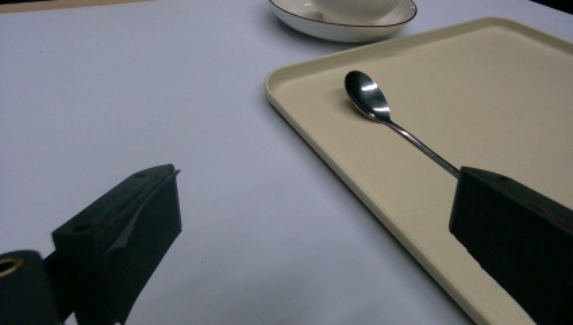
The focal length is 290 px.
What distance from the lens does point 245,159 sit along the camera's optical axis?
203 mm

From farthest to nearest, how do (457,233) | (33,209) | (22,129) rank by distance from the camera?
(22,129)
(33,209)
(457,233)

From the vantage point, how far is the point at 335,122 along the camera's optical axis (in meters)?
0.234

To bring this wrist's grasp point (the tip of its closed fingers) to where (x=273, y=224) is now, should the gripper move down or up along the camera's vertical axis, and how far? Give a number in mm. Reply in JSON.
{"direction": "down", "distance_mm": 28}

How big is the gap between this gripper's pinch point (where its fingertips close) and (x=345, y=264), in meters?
0.066

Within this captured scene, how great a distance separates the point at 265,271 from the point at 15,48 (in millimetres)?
321

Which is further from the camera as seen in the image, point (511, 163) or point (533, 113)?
point (533, 113)

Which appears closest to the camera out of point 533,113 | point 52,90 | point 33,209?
point 33,209

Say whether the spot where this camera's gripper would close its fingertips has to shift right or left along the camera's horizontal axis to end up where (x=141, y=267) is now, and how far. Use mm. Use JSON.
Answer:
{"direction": "left", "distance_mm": 44}

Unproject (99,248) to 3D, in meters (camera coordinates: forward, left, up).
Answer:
(0.057, 0.037, -0.017)

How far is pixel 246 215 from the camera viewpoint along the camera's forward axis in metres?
0.172

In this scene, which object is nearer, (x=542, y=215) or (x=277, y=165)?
(x=542, y=215)

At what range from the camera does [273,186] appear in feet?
0.620

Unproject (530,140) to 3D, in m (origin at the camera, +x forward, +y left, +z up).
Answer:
(0.241, -0.202, 0.019)

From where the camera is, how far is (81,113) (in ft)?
0.732

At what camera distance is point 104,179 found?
183 mm

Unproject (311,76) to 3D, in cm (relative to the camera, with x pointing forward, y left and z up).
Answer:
(27.6, -2.3, 8.1)

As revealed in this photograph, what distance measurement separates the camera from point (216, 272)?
0.148 m

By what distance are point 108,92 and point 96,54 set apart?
69 millimetres

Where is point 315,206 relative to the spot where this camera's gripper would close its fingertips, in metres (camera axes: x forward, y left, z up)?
(0.066, -0.008, -0.019)

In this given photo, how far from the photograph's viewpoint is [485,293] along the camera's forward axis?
150 millimetres

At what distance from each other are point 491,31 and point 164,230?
1.556 feet

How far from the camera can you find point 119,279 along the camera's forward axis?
0.063m

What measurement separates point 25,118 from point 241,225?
0.611 feet

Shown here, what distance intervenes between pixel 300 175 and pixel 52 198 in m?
0.150

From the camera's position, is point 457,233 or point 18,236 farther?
point 18,236

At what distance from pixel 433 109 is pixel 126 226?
261 millimetres
